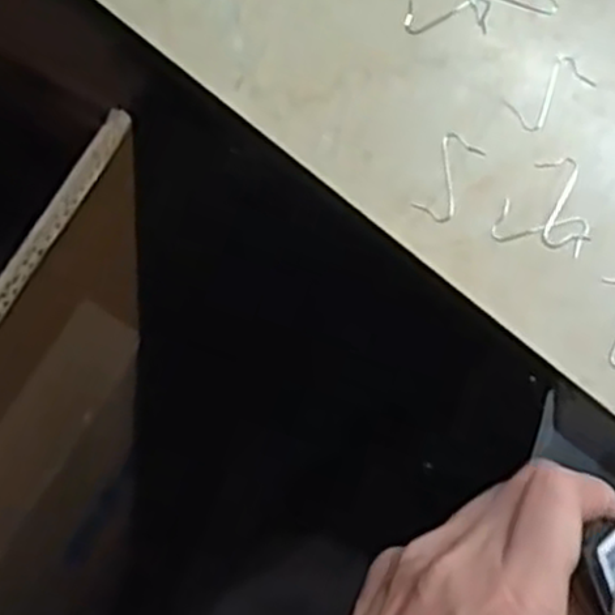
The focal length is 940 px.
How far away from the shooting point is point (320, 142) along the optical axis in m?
0.37

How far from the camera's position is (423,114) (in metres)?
0.37

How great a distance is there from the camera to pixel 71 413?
53.6 centimetres

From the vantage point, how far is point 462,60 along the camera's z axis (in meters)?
0.37

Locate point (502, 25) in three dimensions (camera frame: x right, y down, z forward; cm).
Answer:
(7.9, -11.5, 36.9)

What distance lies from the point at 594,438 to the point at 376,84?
0.532 feet

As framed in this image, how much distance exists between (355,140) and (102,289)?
179 millimetres

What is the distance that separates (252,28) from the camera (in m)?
0.39

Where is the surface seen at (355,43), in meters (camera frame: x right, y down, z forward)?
(0.019, -0.107, 0.375)

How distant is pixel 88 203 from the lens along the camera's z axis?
43.3 cm

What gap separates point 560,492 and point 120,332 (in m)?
0.30

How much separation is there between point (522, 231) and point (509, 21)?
3.57 inches

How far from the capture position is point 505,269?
1.141 ft

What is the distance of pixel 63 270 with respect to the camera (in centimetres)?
44.4

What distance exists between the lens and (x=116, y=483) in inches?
26.07

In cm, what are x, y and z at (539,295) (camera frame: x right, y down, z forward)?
(8.6, -0.4, 34.2)
